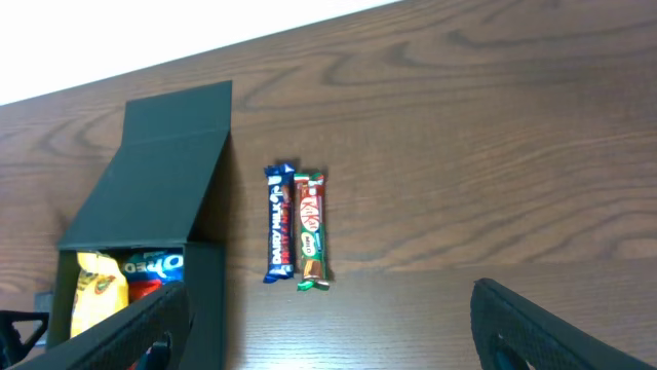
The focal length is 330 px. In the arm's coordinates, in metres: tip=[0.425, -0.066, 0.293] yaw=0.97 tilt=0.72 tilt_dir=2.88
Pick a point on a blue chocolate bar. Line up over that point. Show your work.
Blue chocolate bar: at (277, 222)
Spot straight below the gripper: (401, 275)
Offset right in the image ≈ -0.144 m
Offset up in the image ≈ 0.061 m
Image right, in the arm's axes = (cos(yaw), sin(yaw)) = (cos(0.97), sin(0.97)) = (0.565, 0.825)
Image up, in the arm's axes = (-sin(yaw), cos(yaw)) = (-0.825, 0.565)
Move = offset right · image right + offset up · image up = -0.144 · (0.565, 0.825) + 0.061 · (-0.825, 0.565) = (-0.132, -0.084) m
Goal = tip + move = (0.425, -0.066) + (-0.132, -0.084) = (0.293, -0.150) m
Distance to move = √((-0.132)² + (-0.084)²) = 0.156 m
Already lined up (within 0.02 m)? 0.156 ≥ 0.02, so no
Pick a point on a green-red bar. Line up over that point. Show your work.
Green-red bar: at (311, 228)
Spot straight below the gripper: (401, 275)
Offset right in the image ≈ -0.100 m
Offset up in the image ≈ 0.053 m
Image right, in the arm's axes = (cos(yaw), sin(yaw)) = (cos(0.97), sin(0.97)) = (0.565, 0.825)
Image up, in the arm's axes = (-sin(yaw), cos(yaw)) = (-0.825, 0.565)
Move = offset right · image right + offset up · image up = -0.100 · (0.565, 0.825) + 0.053 · (-0.825, 0.565) = (-0.100, -0.053) m
Goal = tip + move = (0.425, -0.066) + (-0.100, -0.053) = (0.325, -0.119) m
Distance to move = √((-0.100)² + (-0.053)²) = 0.113 m
Already lined up (within 0.02 m)? 0.113 ≥ 0.02, so no
